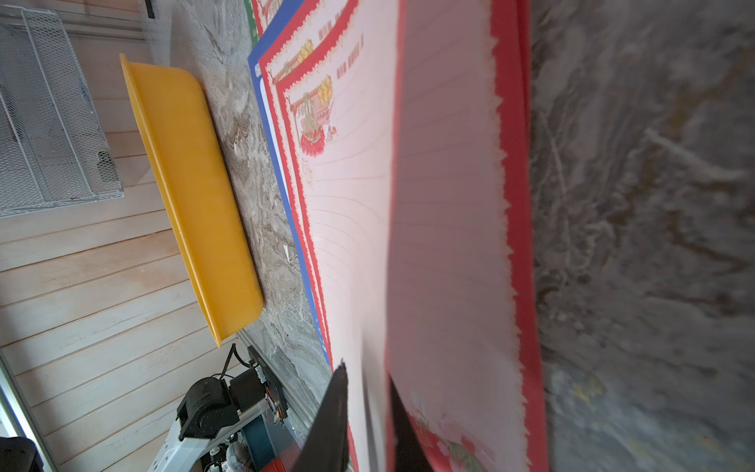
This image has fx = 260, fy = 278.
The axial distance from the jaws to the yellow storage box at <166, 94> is 10 inches.
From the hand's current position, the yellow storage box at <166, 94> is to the left.
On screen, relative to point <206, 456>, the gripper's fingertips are higher.
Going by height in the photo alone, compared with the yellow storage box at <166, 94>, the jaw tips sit lower.
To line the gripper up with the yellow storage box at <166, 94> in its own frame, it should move 9 inches left and 3 inches up.
